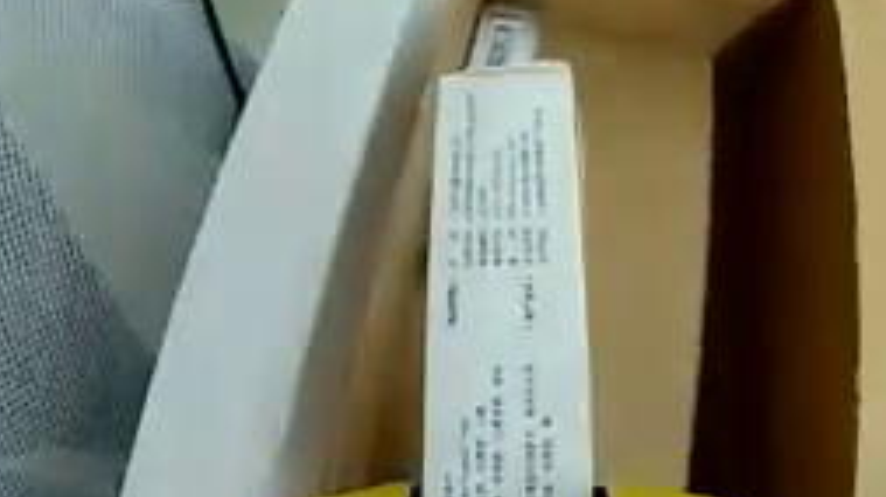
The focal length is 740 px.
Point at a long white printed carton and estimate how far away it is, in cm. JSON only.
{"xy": [506, 351], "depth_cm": 12.7}
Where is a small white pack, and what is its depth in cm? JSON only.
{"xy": [509, 36], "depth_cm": 33.3}
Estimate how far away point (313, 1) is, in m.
0.38
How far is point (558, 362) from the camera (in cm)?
12.6
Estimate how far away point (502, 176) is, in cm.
14.4
